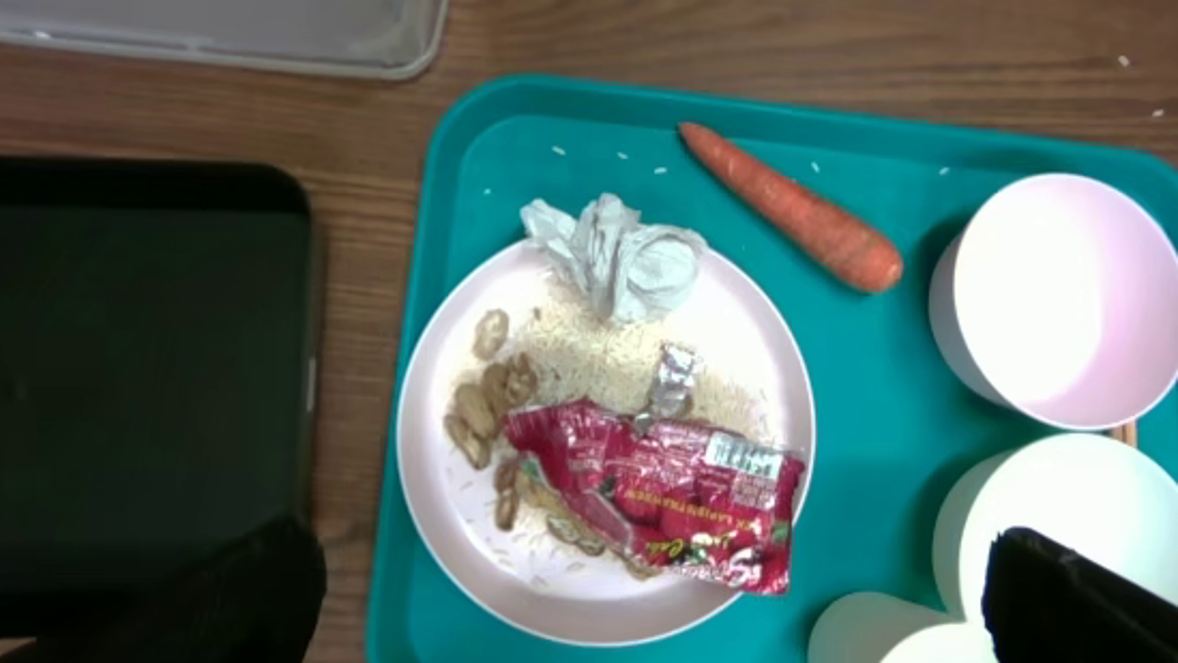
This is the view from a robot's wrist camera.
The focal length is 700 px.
Q1. Distance between the red wrapper at pixel <681, 490> and the carrot at pixel <848, 247> please
A1. 5.4 inches

Q2. Would the red wrapper go between two walls 1.5 inches apart?
A2. no

Q3. What's the overall length of the red wrapper?
A3. 4.5 inches

Q4. What's the camera's distance to the top bowl at pixel <1063, 305>?
A4. 14.3 inches

Q5. So how far away from us is the carrot in this picture?
A5. 13.0 inches

